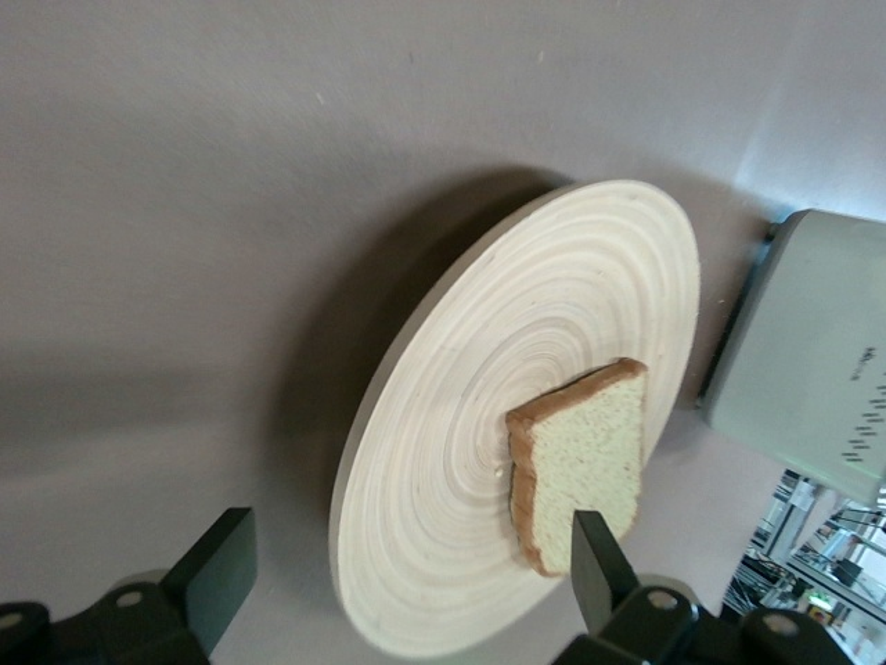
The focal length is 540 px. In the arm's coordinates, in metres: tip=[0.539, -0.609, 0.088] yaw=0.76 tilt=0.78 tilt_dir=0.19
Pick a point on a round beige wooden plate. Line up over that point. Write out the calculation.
Round beige wooden plate: pixel (583, 280)
Spot straight below the gripper: (277, 406)
Offset right in the picture ≈ 0.179 m
Offset up in the picture ≈ 0.017 m
Picture right, in the arm's axes = (cos(yaw), sin(yaw)) = (cos(0.76), sin(0.76)) = (0.725, 0.689)
Picture up, in the arm's axes = (-sin(yaw), cos(yaw)) = (-0.689, 0.725)
Move = offset right · picture right + offset up · picture up = 0.179 · (0.725, 0.689) + 0.017 · (-0.689, 0.725) = (0.118, 0.136) m
Goal = tip + move = (0.539, -0.609) + (0.118, 0.136) = (0.657, -0.473) m
Distance to move = √(0.118² + 0.136²) = 0.180 m
Lined up already (within 0.02 m)? 0.180 ≥ 0.02, so no
